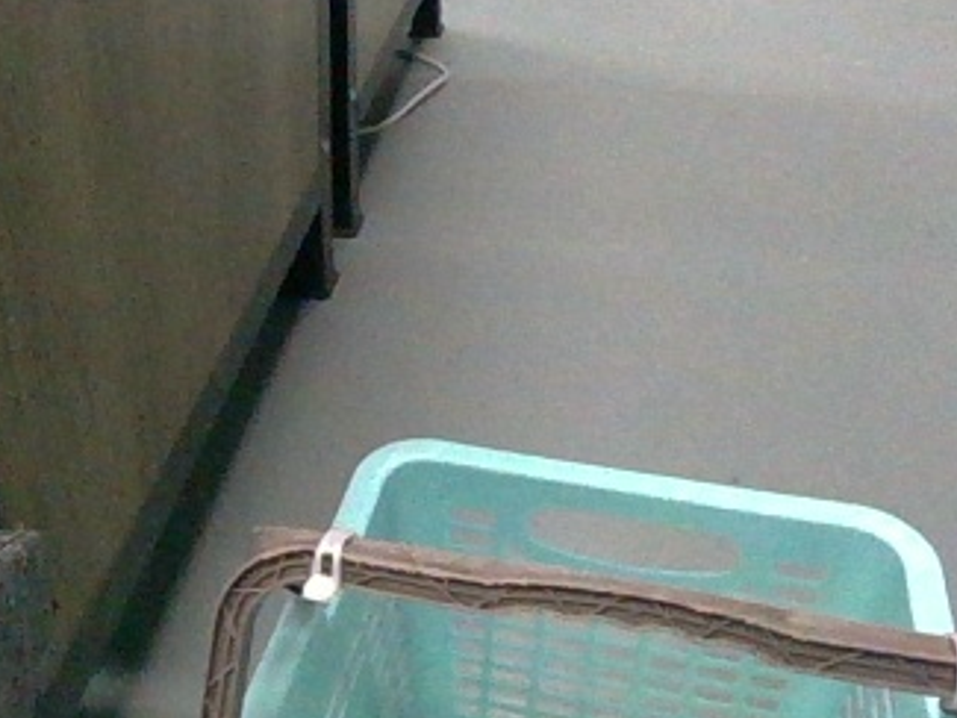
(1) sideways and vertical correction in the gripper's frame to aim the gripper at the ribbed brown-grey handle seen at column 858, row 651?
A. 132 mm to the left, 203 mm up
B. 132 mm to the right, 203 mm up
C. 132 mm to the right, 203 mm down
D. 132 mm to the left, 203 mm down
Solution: C
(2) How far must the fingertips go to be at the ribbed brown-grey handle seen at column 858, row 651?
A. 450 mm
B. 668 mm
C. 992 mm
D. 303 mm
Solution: D
